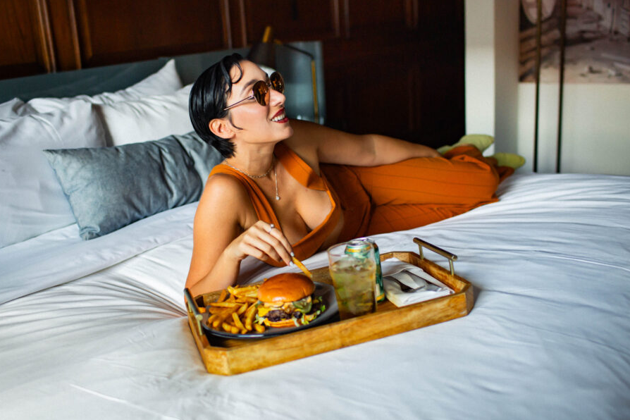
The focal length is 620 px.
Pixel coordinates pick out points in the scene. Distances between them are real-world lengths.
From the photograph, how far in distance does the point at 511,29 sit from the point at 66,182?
9.87 ft

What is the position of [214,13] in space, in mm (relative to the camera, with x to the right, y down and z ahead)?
(-567, -1109, 3468)

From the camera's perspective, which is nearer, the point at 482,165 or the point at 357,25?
the point at 482,165

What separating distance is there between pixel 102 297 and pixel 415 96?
3.87 meters

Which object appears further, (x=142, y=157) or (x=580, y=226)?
(x=142, y=157)

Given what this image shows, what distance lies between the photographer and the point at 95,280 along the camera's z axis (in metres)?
1.70

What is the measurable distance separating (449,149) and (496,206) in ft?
1.76

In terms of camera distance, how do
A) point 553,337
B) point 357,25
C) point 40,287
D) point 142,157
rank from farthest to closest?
point 357,25
point 142,157
point 40,287
point 553,337

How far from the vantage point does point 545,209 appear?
191cm

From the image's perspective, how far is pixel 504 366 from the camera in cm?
101

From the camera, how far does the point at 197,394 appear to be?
998mm

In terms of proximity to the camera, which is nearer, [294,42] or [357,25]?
[294,42]

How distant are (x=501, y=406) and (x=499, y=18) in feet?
11.0

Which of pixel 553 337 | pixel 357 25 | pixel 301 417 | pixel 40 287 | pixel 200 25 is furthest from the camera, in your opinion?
pixel 357 25

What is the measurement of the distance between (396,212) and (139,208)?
0.89m

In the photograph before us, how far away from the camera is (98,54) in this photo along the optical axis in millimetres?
2929

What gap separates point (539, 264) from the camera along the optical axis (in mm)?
1407

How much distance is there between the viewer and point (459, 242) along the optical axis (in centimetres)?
165

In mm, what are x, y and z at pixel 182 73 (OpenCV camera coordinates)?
(-659, -681, 3065)

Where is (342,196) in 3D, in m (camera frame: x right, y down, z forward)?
(0.09, -0.05, 2.11)

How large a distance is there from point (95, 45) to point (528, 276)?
2366 mm

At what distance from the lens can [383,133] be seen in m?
4.74

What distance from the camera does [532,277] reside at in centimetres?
134
